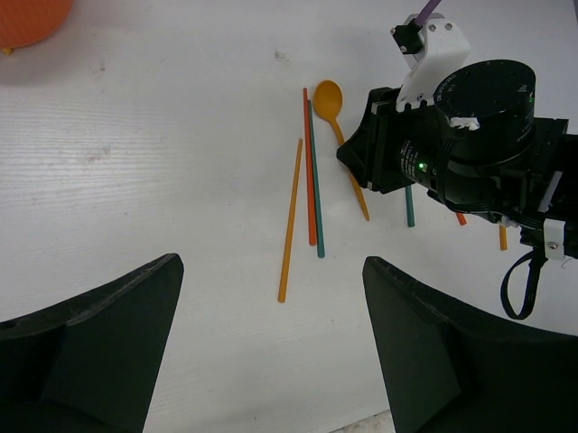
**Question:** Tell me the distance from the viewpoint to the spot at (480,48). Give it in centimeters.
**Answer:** 54.5 centimeters

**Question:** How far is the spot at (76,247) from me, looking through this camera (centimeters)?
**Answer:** 31.9 centimeters

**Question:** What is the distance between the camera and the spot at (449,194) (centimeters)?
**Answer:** 27.8 centimeters

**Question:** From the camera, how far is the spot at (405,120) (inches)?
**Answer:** 12.6 inches

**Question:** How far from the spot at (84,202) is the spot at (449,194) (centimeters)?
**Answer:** 32.0 centimeters

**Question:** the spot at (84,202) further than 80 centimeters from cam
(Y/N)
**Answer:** N

